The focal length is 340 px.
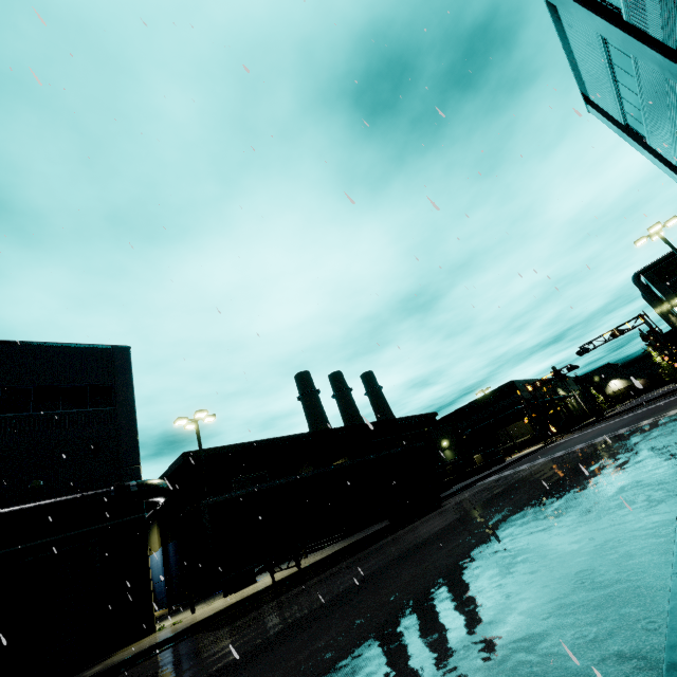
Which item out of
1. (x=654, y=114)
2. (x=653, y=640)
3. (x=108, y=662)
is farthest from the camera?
(x=654, y=114)

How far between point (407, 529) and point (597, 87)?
22832 millimetres

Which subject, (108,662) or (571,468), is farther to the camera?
(571,468)

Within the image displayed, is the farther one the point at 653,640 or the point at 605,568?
the point at 605,568

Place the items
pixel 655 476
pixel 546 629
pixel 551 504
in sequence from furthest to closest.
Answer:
pixel 551 504 > pixel 655 476 > pixel 546 629

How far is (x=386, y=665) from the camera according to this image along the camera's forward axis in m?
4.20

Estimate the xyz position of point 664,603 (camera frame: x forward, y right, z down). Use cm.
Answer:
(320, 308, 250)

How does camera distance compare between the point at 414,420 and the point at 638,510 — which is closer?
the point at 638,510

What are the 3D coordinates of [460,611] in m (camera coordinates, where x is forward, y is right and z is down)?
(4.87, 1.76, 3.93)

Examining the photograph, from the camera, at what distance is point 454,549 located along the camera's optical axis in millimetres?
8758

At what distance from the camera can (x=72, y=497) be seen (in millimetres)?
14703

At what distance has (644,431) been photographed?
1703 cm

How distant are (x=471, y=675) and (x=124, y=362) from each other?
73.9 ft

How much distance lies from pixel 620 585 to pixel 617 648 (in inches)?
50.2

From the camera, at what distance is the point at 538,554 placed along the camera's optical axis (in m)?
5.85

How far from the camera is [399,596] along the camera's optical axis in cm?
678

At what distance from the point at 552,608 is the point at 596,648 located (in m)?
1.06

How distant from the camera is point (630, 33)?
1002cm

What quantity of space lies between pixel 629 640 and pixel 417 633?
279cm

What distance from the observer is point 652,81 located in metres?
11.5

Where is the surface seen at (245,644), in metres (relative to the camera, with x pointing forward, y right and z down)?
(7.91, -2.16, 7.16)

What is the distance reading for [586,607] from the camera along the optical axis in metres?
3.66

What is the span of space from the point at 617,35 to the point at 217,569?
21.9m
